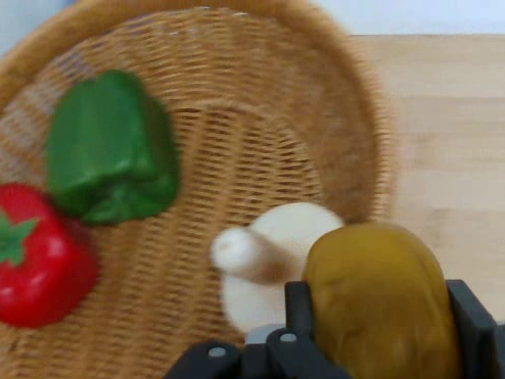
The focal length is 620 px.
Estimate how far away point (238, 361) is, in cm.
13.9
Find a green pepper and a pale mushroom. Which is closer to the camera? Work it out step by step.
Green pepper: at (111, 147), depth ≈ 33.9 cm
Pale mushroom: at (271, 259), depth ≈ 28.9 cm
Comparison: 28.9 < 33.9
Closer: pale mushroom
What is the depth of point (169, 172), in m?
0.366
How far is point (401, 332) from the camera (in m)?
0.165
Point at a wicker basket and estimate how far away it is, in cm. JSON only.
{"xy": [193, 61], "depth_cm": 40.3}
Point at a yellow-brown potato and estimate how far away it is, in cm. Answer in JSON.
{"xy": [385, 312], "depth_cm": 17.0}
